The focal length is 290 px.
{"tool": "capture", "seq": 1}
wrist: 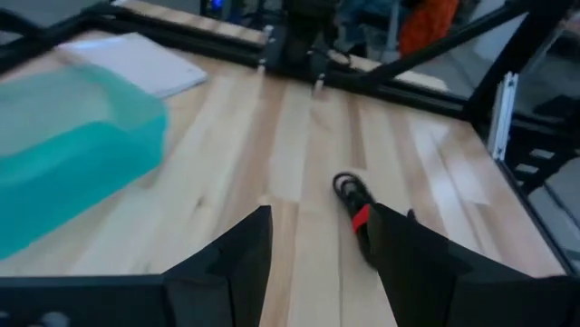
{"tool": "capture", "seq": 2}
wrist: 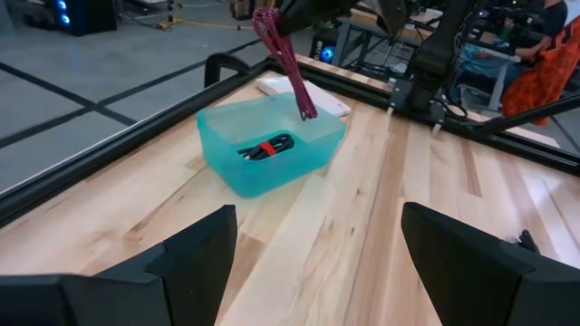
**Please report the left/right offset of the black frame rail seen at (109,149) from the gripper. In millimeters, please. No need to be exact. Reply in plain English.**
From here, 240mm left.

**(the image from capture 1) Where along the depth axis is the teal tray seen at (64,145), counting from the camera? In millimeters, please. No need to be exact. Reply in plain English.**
Estimated at 307mm.

